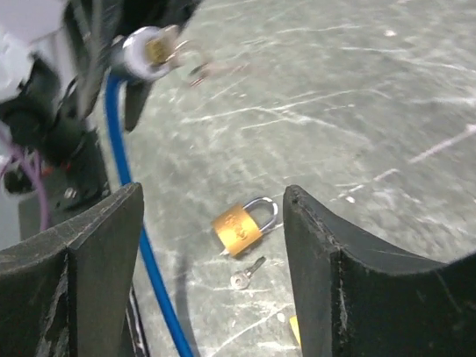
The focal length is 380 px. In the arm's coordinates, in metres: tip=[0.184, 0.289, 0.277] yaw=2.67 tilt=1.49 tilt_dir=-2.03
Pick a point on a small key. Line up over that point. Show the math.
Small key: at (241, 277)
Spot straight below the gripper: (288, 321)
Offset right in the picture ≈ -0.045 m
Offset up in the picture ≈ 0.043 m
Picture right, in the arm's axes = (cos(yaw), sin(yaw)) = (cos(2.67), sin(2.67)) = (-0.891, 0.454)
Picture up, in the arm's axes = (-sin(yaw), cos(yaw)) = (-0.454, -0.891)
Move = offset right * picture right + offset up * picture up = -0.045 * (-0.891, 0.454) + 0.043 * (-0.454, -0.891) = (0.021, -0.059) m
New position = tip + move = (0.184, 0.289) + (0.021, -0.059) = (0.205, 0.230) m
Length of the move = sqrt(0.021^2 + (-0.059)^2) = 0.063 m
Lined up before the move (within 0.02 m)? 0.063 >= 0.02, so no
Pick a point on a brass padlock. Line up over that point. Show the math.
Brass padlock: at (239, 232)
Spot straight below the gripper: (288, 321)
Offset right in the picture ≈ -0.044 m
Offset up in the picture ≈ 0.088 m
Picture right, in the arm's axes = (cos(yaw), sin(yaw)) = (cos(2.67), sin(2.67)) = (-0.891, 0.454)
Picture up, in the arm's axes = (-sin(yaw), cos(yaw)) = (-0.454, -0.891)
Move = offset right * picture right + offset up * picture up = -0.044 * (-0.891, 0.454) + 0.088 * (-0.454, -0.891) = (-0.001, -0.098) m
New position = tip + move = (0.184, 0.289) + (-0.001, -0.098) = (0.183, 0.191) m
Length of the move = sqrt((-0.001)^2 + (-0.098)^2) = 0.098 m
Lined up before the move (within 0.02 m)? 0.098 >= 0.02, so no
